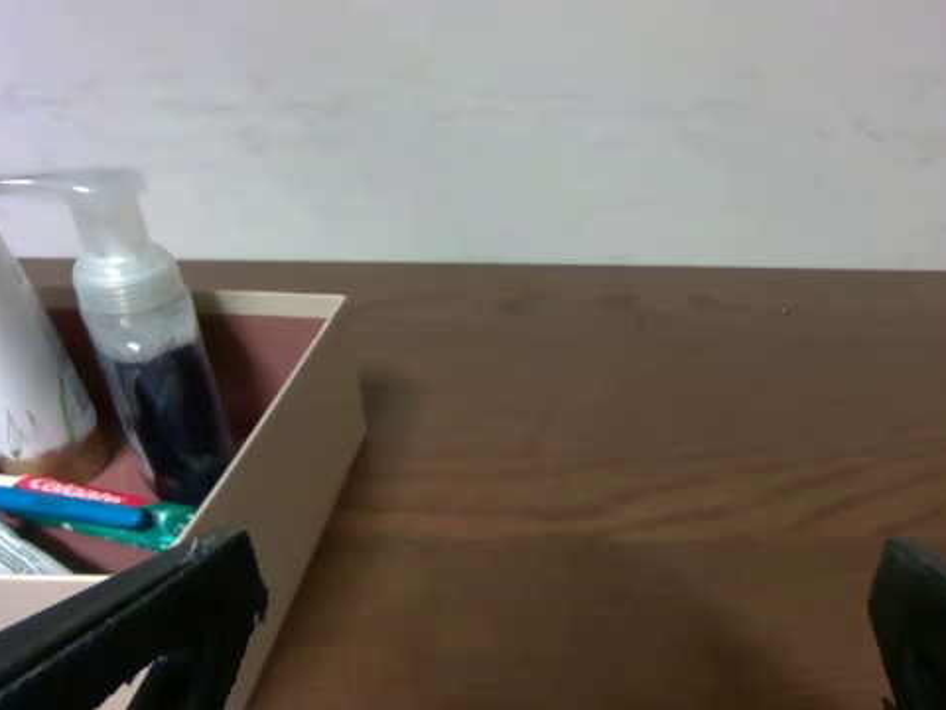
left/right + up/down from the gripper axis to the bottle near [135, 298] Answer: left 7.4 inches / down 1.0 inches
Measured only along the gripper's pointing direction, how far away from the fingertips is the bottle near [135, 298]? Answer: 7.6 inches
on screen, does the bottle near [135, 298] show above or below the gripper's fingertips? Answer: above
